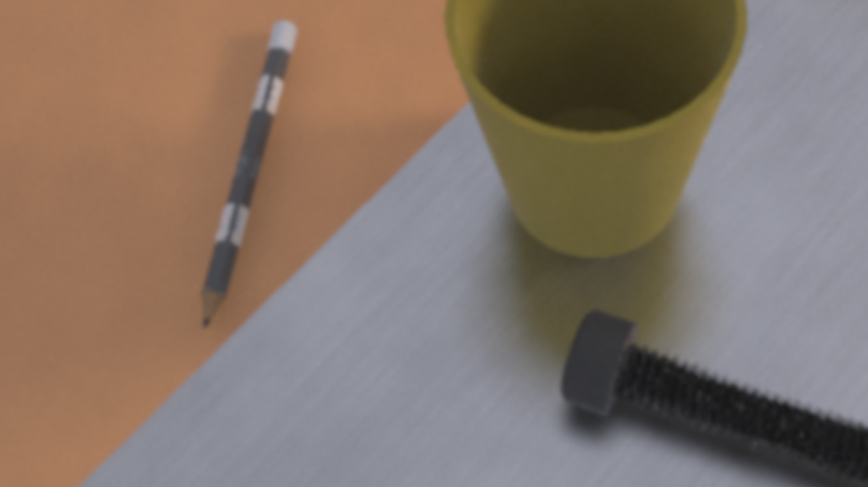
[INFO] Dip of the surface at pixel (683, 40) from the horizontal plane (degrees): 82
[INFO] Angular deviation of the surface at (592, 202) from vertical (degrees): 8
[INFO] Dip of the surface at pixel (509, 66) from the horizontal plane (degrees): 82
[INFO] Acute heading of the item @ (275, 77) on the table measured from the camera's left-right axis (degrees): 80
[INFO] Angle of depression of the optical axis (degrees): 63
